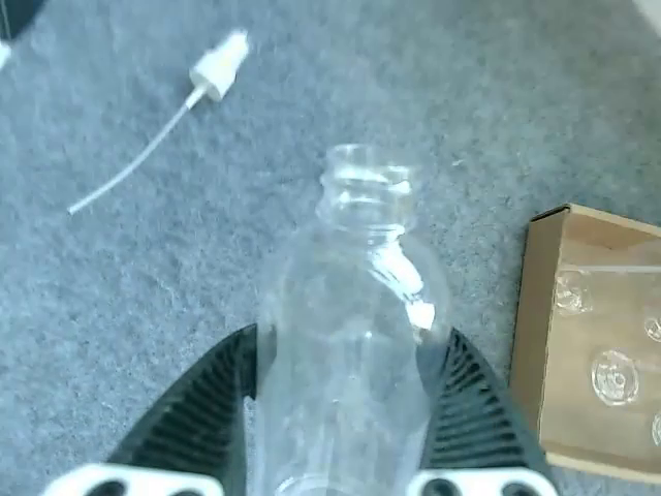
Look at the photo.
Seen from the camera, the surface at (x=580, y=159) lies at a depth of 0.344 m.
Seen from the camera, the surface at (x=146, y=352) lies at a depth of 0.259 m.
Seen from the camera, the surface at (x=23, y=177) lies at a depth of 0.261 m.
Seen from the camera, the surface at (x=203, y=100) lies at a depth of 0.291 m.
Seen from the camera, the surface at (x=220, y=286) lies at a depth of 0.273 m.
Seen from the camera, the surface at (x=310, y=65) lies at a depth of 0.311 m.
